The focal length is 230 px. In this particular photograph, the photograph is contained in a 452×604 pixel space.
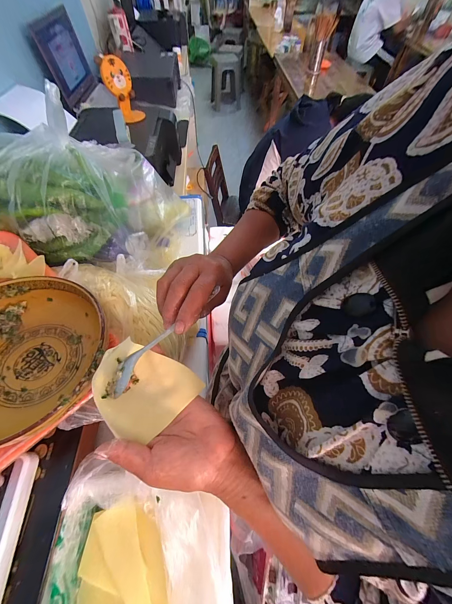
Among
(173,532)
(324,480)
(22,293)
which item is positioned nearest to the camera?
(324,480)

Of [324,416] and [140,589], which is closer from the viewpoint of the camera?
[324,416]

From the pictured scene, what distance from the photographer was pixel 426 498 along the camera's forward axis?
108 millimetres

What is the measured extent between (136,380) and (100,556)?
23.6 cm

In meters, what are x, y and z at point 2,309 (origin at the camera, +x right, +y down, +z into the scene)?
(-0.329, 0.012, 0.347)

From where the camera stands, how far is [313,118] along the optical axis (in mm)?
1101

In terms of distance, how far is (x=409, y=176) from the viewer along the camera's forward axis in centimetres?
14.9

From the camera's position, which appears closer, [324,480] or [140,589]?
[324,480]

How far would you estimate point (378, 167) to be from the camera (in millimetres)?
167

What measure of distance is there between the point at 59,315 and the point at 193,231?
422mm

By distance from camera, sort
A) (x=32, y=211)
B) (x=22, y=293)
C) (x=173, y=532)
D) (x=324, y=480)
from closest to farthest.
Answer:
(x=324, y=480) < (x=173, y=532) < (x=22, y=293) < (x=32, y=211)

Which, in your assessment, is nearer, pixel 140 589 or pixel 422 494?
pixel 422 494

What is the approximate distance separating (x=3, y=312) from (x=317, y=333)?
0.43m

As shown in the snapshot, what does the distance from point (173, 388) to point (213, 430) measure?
0.197 ft

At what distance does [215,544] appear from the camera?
25.8 centimetres

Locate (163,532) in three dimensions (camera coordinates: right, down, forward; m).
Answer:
(-0.070, 0.263, 0.253)

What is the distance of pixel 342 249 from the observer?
0.17 m

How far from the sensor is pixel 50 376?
321mm

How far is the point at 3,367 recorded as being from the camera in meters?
0.32

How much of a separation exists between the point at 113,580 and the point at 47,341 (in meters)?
0.31

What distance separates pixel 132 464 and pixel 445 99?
35.3cm

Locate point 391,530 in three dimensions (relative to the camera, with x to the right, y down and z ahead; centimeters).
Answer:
(8.8, 12.2, 11.5)

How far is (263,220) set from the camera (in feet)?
1.18
